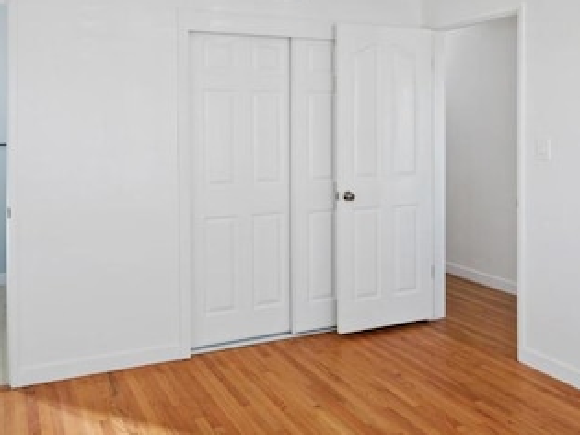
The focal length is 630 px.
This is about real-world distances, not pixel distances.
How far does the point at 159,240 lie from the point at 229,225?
19.6 inches

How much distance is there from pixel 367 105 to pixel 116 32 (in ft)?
5.55

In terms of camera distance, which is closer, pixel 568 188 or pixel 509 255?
pixel 568 188

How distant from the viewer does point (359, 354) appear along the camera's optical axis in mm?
3918

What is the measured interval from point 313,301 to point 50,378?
175 cm

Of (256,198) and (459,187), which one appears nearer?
(256,198)

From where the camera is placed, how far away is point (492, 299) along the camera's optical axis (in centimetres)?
526

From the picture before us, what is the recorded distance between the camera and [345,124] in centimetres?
415

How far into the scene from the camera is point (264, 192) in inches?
160

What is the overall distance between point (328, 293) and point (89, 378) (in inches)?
66.5

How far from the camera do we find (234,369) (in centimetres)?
364

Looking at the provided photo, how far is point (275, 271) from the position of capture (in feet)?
13.7

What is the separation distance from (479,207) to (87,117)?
12.3ft

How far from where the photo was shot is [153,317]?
3.69 metres

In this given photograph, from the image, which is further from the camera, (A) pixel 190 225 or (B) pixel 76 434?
(A) pixel 190 225

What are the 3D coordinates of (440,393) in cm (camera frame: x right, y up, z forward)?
(78, -91, 334)

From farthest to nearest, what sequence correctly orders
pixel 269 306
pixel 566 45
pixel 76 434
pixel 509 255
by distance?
pixel 509 255, pixel 269 306, pixel 566 45, pixel 76 434

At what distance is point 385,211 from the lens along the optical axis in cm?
435

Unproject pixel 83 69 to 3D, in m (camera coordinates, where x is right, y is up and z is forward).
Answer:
(-1.14, 0.81, 3.38)

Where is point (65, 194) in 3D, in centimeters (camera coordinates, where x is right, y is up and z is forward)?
(-124, 13, 339)

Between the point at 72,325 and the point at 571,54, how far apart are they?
10.1 ft

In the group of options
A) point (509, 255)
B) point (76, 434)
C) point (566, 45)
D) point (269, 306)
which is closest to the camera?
point (76, 434)

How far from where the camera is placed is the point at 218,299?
398 cm
